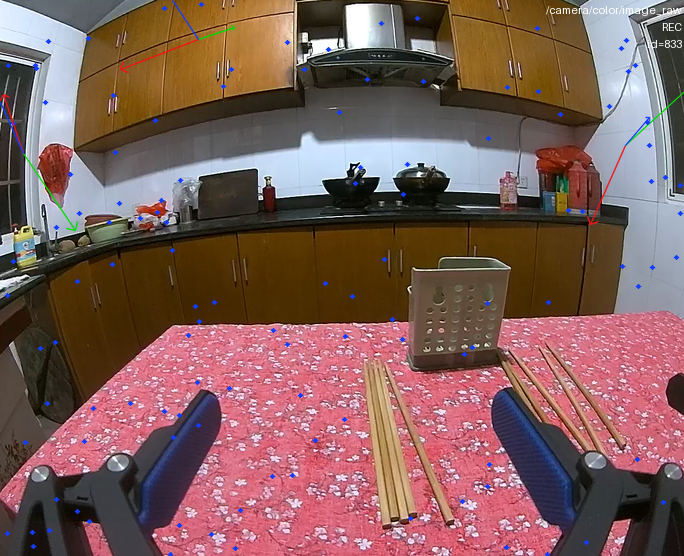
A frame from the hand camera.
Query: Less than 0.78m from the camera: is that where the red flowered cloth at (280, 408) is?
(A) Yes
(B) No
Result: A
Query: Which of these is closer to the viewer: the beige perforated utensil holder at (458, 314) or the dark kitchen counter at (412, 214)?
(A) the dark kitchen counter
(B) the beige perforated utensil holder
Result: B
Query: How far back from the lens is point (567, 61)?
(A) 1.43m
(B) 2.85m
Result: A
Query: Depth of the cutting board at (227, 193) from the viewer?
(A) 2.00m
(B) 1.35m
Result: A
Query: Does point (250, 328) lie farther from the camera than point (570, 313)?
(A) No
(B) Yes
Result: A
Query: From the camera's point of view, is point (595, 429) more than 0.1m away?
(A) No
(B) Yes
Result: B
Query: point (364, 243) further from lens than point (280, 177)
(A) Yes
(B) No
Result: B
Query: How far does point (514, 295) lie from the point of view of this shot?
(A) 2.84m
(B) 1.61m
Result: B
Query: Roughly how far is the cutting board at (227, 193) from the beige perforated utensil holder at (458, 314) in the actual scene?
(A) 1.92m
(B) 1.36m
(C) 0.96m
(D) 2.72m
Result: A
